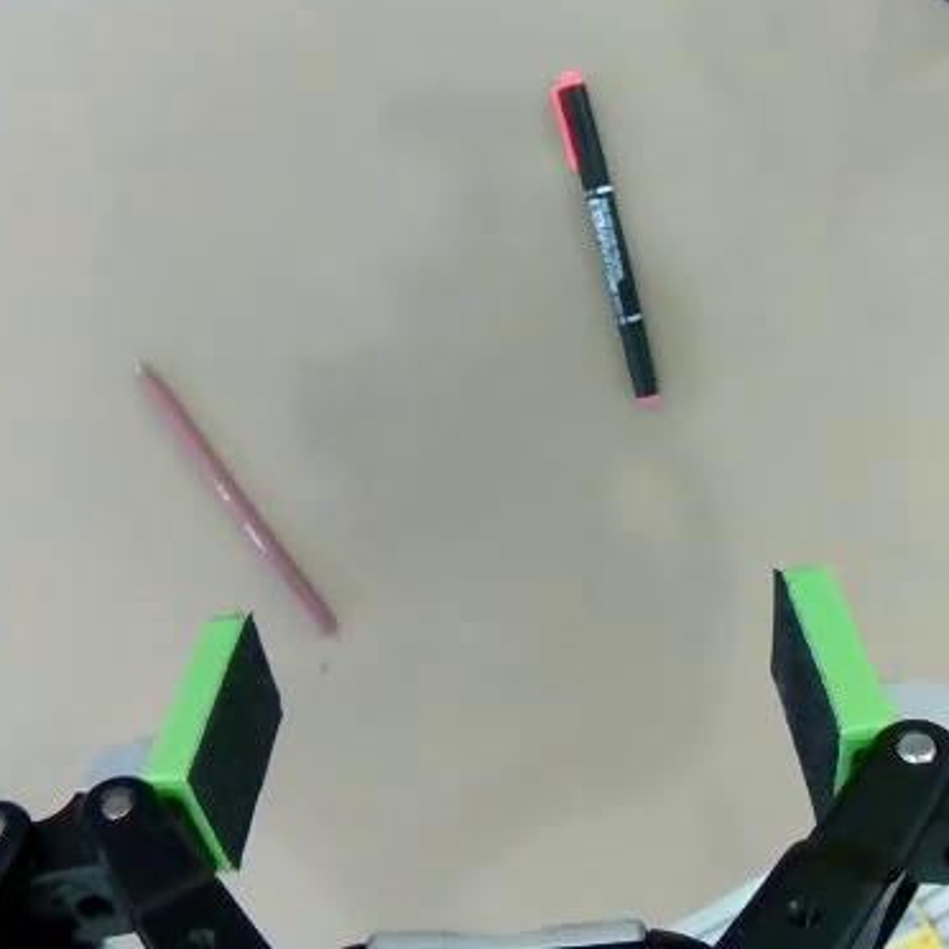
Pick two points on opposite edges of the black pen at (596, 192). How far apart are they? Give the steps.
Actual size ≈ 13.7 cm
Endpoints: (564, 72), (653, 402)
Apparent size = √((653 - 564)² + (402 - 72)²) = 342 px
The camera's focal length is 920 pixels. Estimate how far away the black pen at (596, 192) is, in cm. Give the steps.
Distance from the camera = focal length · actual size / apparent size = 920 · 13.7 / 342 = 36.9 cm
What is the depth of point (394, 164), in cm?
36.9
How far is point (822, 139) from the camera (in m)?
0.362
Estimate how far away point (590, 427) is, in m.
0.380
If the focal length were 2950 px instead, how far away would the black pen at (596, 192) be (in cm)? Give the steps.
Distance from the camera = focal length · actual size / apparent size = 2950 · 13.7 / 342 = 118.2 cm
